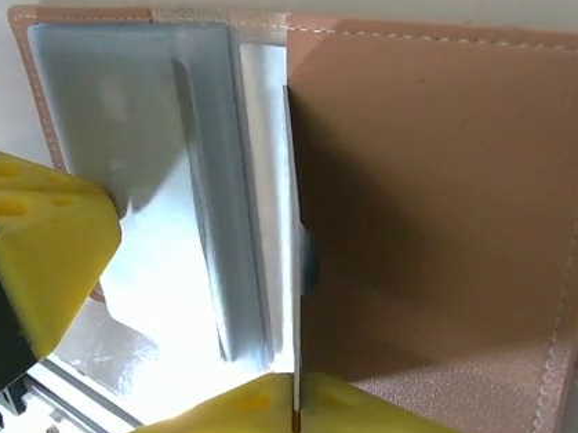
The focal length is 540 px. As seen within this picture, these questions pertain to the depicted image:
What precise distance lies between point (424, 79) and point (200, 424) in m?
0.062

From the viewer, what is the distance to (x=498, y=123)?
0.275 ft

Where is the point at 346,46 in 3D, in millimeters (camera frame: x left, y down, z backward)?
(-10, -30, -94)

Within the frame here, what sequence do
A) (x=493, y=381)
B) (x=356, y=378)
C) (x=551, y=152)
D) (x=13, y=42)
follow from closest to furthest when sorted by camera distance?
(x=551, y=152) → (x=493, y=381) → (x=356, y=378) → (x=13, y=42)

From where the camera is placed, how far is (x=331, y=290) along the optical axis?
0.119m

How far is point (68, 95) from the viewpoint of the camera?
140 millimetres

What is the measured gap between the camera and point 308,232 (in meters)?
0.116

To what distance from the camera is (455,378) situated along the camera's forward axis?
4.33 inches

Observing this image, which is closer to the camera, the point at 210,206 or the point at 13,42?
the point at 210,206

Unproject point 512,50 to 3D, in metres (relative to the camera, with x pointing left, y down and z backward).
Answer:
(-0.033, -0.025, -0.079)

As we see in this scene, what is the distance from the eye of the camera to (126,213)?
14.7 cm

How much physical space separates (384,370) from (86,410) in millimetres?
220

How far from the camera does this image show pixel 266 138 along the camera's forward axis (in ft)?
0.381

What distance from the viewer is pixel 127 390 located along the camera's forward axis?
0.782ft

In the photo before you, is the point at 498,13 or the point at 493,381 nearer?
the point at 498,13

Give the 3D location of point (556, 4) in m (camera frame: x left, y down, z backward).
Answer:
(-0.038, -0.030, -0.076)

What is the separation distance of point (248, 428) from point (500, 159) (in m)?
0.056

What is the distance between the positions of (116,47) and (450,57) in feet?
0.243

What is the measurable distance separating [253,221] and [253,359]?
41 mm

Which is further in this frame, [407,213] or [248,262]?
[248,262]

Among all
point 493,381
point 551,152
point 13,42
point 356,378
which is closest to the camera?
point 551,152

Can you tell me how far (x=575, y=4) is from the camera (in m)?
0.075

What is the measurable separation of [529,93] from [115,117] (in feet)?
0.307
